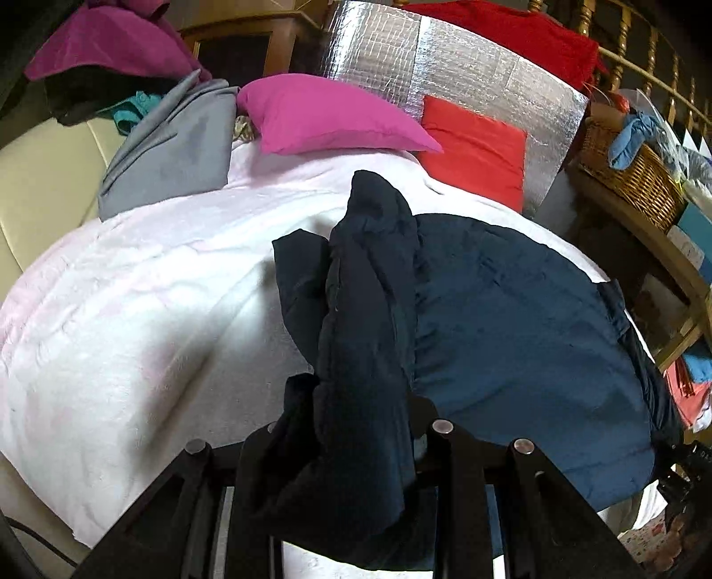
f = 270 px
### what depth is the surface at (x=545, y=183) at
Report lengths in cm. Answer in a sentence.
It's roughly 83.4 cm from the lens.

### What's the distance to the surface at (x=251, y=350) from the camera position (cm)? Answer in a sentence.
It's about 19.6 cm away.

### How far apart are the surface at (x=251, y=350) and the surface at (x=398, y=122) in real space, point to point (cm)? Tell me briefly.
Just about 51.0 cm.

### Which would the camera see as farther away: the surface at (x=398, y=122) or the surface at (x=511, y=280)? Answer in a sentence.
The surface at (x=398, y=122) is farther.

